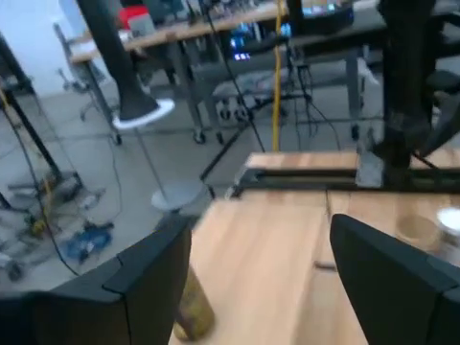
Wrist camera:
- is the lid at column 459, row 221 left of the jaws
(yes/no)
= no
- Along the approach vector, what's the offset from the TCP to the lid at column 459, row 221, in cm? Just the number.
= 28.4
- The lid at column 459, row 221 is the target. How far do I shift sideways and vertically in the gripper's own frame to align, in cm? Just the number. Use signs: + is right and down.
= [29.8, 15.1]
